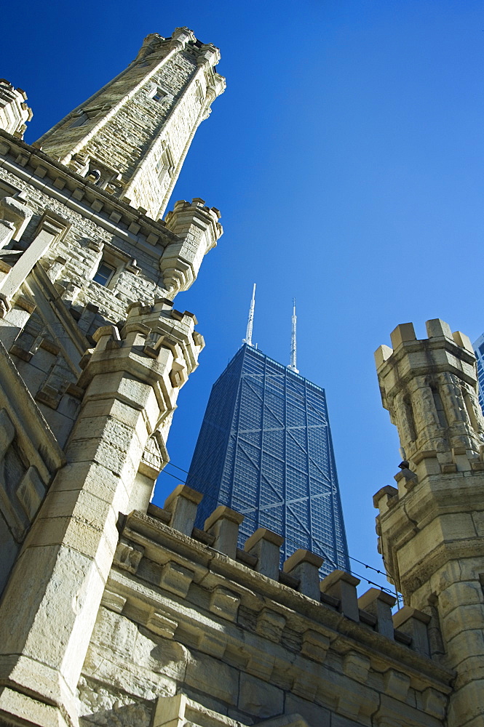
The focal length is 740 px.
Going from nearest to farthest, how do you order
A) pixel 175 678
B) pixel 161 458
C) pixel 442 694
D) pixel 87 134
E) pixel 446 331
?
pixel 175 678 → pixel 442 694 → pixel 161 458 → pixel 446 331 → pixel 87 134

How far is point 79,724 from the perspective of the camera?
20.6 ft

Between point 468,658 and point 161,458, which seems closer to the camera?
point 468,658

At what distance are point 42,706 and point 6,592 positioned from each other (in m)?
1.28

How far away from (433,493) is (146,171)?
49.5ft

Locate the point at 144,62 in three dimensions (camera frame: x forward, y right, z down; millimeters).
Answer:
(33281, -4363, -13465)

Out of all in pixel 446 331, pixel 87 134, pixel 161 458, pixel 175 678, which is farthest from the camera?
pixel 87 134

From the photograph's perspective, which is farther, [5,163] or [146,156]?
[146,156]

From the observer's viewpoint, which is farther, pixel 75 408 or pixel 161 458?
pixel 161 458

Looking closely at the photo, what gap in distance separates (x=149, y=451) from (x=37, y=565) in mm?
5130

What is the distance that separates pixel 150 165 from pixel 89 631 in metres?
18.7

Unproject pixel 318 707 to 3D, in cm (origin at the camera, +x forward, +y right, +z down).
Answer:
(815, 84, 377)

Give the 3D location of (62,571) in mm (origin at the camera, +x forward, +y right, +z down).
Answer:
(6703, -1620, 1872)

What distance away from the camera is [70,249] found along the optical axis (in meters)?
15.5

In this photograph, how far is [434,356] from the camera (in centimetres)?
1445

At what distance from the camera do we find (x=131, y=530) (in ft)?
26.5

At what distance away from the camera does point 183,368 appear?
10.5m

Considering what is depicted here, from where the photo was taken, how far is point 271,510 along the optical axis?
71.5m

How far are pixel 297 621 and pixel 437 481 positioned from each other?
13.4 ft

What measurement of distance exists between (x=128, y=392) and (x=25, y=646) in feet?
12.6

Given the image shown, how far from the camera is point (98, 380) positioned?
9.55 meters

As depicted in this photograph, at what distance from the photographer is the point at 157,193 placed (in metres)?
23.9

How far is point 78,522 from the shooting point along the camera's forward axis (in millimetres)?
7258
